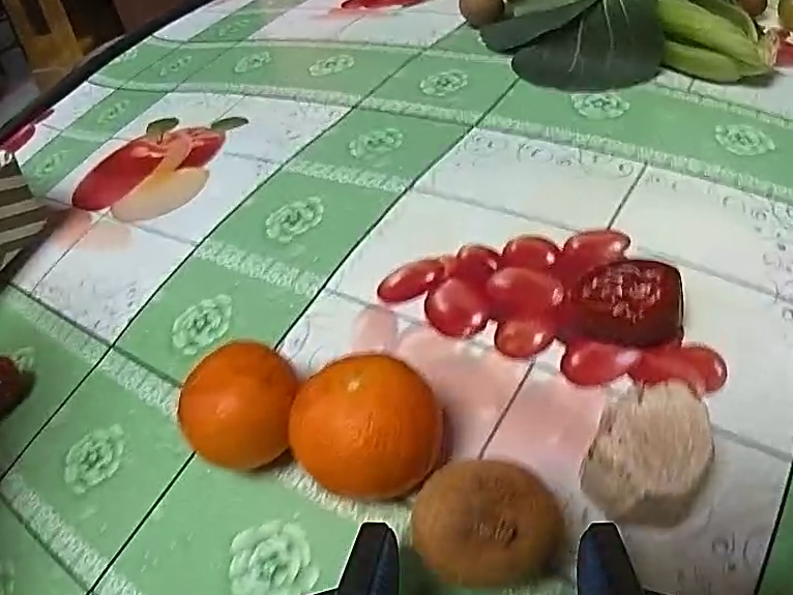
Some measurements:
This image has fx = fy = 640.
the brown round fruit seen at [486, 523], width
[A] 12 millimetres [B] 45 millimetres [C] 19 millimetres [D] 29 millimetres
[D]
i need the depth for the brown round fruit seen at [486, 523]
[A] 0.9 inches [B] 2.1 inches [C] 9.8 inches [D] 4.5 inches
[D]
